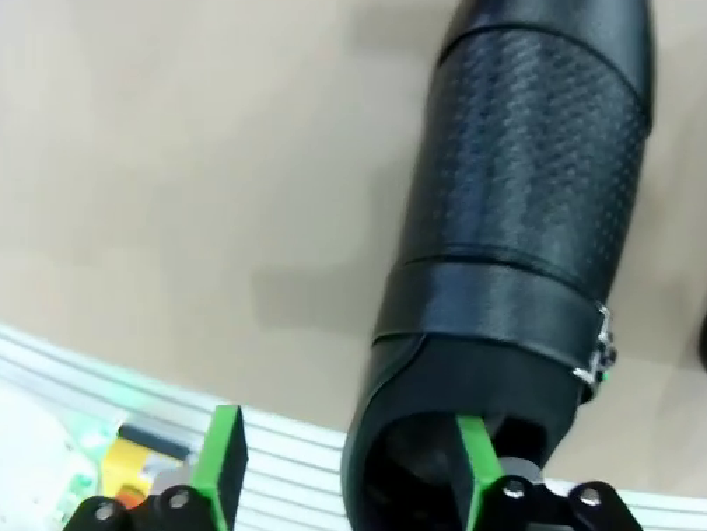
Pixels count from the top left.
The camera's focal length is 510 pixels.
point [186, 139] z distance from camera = 8.3 in
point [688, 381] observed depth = 9.0 in
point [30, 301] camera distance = 10.1 in
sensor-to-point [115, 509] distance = 3.6 in
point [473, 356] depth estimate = 5.1 in
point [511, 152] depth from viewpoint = 5.5 in
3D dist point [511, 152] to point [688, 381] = 7.4 in
